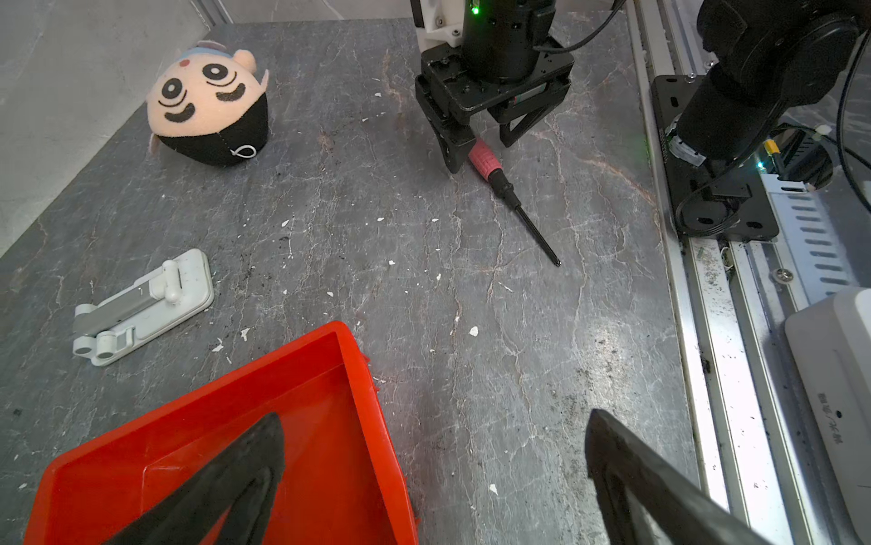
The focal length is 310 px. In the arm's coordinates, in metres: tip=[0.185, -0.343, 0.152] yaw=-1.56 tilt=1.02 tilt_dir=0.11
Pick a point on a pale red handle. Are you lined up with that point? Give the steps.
Pale red handle: at (482, 157)
Going straight down, the gripper lands at: (464, 449)
Gap right in the picture ≈ 0.035 m
Gap up in the picture ≈ 0.243 m
Picture right, in the arm's axes = (cos(yaw), sin(yaw)) = (cos(-1.56), sin(-1.56)) = (0.011, -1.000)
Picture up, in the arm's axes = (-sin(yaw), cos(yaw)) = (1.000, 0.011)
Move = gap right × picture right + gap up × picture up = 0.035 × (0.011, -1.000) + 0.243 × (1.000, 0.011) = (0.243, -0.032) m
Goal = tip + move = (0.185, -0.343) + (0.243, -0.032) = (0.428, -0.375) m
Length of the move = √(0.243² + (-0.032)²) = 0.245 m
Lined up (within 0.02 m)? 0.245 ≥ 0.02, so no
